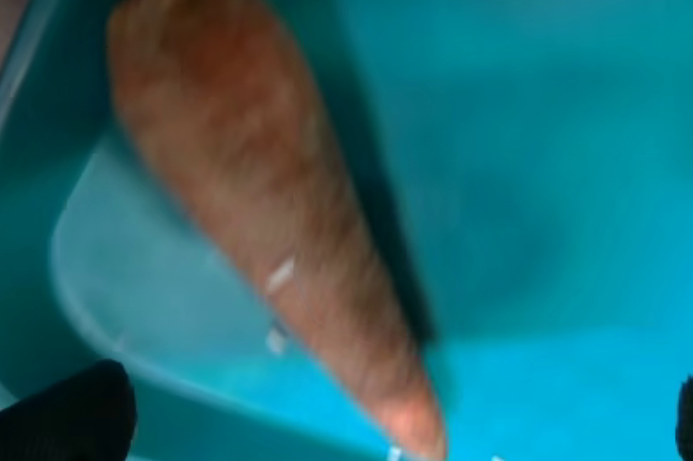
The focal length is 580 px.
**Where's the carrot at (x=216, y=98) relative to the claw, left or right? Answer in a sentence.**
To grasp the carrot at (x=216, y=98), the jaws have to slide left.

